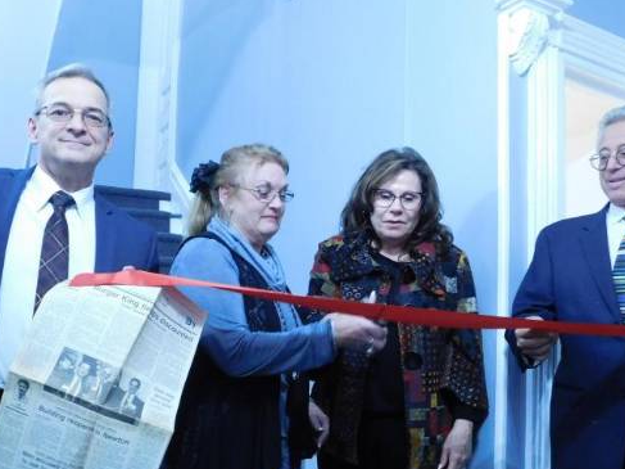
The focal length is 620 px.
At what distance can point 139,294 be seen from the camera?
3.93 ft

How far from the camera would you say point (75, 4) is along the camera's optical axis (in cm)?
473

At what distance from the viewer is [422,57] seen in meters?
2.53

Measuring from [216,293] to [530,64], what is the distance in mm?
1397

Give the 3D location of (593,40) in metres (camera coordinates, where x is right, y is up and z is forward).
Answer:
(1.02, 0.70, 2.35)

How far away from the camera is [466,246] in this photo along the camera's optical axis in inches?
89.9

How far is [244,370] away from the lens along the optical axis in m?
1.34

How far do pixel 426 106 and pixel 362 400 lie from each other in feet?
4.14

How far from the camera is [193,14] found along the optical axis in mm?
4513

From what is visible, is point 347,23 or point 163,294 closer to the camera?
point 163,294

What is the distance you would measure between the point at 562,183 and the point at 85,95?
1578mm

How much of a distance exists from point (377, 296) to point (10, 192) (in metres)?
1.02

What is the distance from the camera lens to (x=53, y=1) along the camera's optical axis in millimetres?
4634

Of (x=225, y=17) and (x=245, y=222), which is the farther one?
(x=225, y=17)

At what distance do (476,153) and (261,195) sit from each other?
1010 millimetres

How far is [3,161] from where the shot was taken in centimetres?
444

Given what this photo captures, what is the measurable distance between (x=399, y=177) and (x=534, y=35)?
713 millimetres

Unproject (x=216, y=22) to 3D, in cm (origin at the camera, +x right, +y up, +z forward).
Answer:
(-66, 145, 426)

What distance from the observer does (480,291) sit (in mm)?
2223

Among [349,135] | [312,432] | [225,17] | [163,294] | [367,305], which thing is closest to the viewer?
[163,294]

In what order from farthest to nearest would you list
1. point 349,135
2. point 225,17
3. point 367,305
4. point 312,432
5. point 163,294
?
point 225,17 > point 349,135 > point 312,432 > point 367,305 > point 163,294

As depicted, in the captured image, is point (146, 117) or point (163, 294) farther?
point (146, 117)

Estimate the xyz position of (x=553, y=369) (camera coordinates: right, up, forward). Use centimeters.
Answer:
(77, -43, 205)
